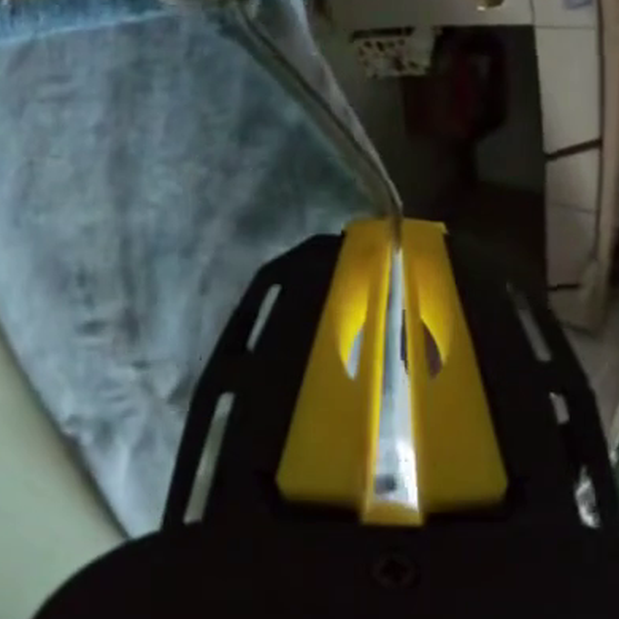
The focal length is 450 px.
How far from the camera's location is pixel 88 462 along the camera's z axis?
291 mm

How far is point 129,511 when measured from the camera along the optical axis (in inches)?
12.58

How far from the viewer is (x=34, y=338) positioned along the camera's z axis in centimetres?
23.7

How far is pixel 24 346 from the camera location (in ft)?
0.777

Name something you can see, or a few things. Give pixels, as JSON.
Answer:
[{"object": "light blue jeans", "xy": [102, 194]}]

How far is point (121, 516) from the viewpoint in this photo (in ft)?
1.043

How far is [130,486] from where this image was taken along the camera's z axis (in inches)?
12.31
